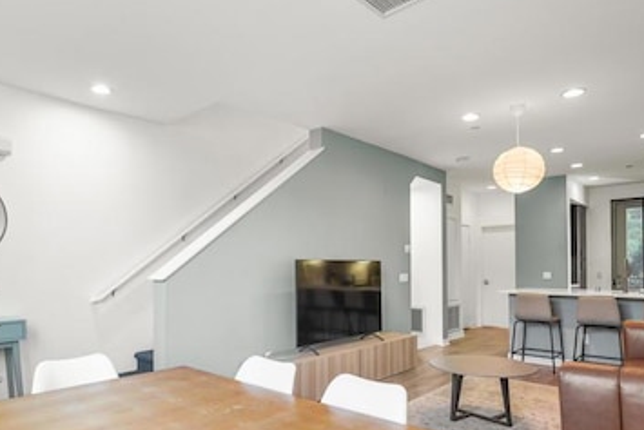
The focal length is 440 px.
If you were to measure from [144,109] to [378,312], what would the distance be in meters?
3.21

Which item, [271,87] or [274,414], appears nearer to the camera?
[274,414]

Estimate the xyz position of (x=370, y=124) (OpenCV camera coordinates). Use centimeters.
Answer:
(50, -93, 495)

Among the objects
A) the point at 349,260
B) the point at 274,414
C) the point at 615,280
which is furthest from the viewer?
the point at 615,280

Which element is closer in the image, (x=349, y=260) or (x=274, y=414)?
(x=274, y=414)

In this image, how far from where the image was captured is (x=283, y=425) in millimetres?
1446

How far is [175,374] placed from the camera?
2.18 meters

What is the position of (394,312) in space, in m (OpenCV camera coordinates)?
(0.92, 1.31, 5.75)

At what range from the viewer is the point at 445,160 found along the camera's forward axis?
21.6 feet

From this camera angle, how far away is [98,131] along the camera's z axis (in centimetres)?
428

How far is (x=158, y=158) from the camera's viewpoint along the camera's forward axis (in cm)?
468

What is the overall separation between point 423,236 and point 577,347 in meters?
2.54

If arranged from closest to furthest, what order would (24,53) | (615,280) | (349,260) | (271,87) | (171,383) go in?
(171,383), (24,53), (271,87), (349,260), (615,280)

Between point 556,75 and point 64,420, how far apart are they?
158 inches

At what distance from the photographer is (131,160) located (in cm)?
447

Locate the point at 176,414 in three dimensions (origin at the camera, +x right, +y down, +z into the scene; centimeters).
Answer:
(-55, 75, 155)

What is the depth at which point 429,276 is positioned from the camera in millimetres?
6853

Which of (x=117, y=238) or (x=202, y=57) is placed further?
(x=117, y=238)

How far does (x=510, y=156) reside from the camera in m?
4.01

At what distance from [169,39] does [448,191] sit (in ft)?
20.5

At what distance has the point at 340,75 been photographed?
3672 mm

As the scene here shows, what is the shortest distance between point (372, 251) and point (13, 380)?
396 centimetres

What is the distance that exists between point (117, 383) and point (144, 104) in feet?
9.72
